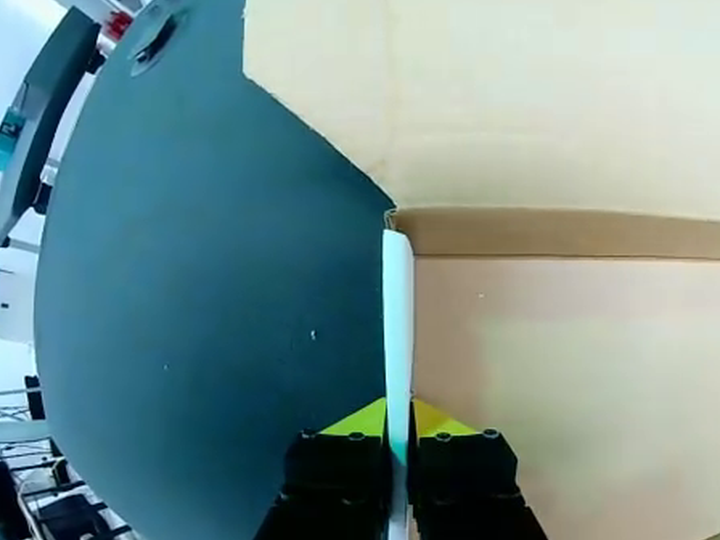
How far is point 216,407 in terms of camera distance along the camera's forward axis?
149 mm

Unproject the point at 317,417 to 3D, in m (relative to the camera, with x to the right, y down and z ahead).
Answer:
(-0.019, 0.060, 0.129)

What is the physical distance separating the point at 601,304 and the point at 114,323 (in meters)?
0.28

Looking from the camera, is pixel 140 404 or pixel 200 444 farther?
pixel 140 404

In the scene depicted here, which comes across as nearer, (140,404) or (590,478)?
(590,478)

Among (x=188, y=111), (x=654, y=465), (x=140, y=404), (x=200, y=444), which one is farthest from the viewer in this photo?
(x=188, y=111)

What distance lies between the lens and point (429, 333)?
11.1cm

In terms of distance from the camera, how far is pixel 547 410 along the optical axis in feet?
0.31

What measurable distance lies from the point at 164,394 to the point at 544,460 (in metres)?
0.19

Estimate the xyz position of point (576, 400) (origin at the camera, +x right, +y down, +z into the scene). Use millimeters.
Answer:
(71, 44, 90)

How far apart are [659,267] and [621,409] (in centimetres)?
5.4

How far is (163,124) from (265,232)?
15.5 centimetres

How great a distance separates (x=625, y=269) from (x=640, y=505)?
9.7cm

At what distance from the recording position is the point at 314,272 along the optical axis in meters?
0.14

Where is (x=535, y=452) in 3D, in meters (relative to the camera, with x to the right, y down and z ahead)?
(0.060, 0.065, 0.095)

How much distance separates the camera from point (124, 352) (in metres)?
0.18

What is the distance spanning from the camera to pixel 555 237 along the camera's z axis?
0.321 ft

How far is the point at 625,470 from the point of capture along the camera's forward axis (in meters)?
0.08

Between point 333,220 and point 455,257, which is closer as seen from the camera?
point 455,257

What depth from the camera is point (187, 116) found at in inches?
7.85

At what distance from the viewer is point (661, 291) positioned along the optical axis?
0.282 ft

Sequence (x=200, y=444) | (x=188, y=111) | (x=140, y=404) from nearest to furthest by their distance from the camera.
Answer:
(x=200, y=444) < (x=140, y=404) < (x=188, y=111)

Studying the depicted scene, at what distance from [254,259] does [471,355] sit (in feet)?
0.34
